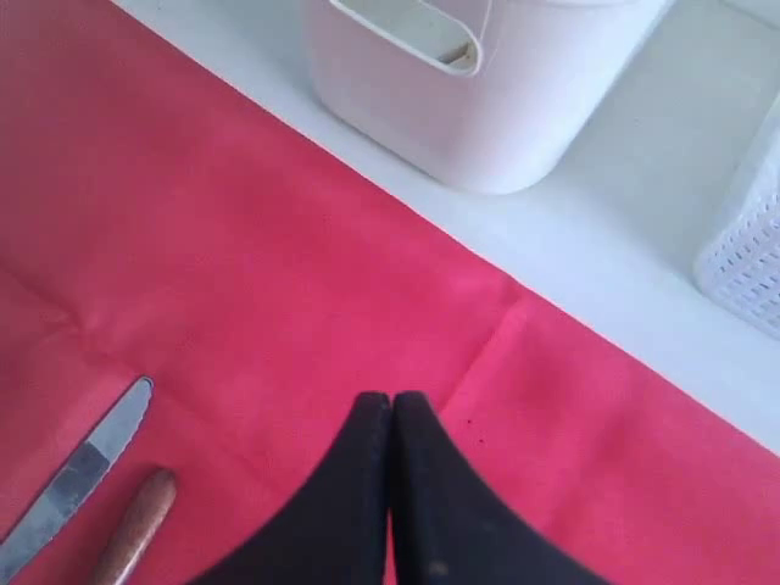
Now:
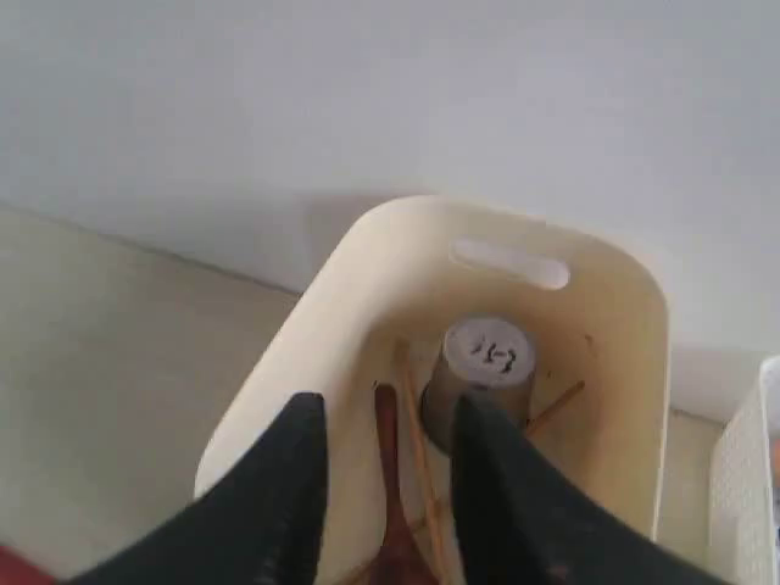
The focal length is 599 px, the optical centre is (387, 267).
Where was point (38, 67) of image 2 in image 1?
out of view
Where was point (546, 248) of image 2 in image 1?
out of view
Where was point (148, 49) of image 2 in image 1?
out of view
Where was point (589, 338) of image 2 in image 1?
out of view
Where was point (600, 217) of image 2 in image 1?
out of view
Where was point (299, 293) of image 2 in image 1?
out of view
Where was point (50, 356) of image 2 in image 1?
out of view
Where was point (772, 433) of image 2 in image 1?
out of view
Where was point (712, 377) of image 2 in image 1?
out of view
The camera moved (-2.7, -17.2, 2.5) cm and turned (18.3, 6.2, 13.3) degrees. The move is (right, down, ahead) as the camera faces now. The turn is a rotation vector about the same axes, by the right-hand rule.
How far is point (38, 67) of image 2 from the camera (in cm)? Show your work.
In image 1: out of view, so can't triangulate
Estimated depth: about 41.2 cm
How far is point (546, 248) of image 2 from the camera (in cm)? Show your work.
In image 1: out of view, so can't triangulate
Estimated depth: about 35.9 cm
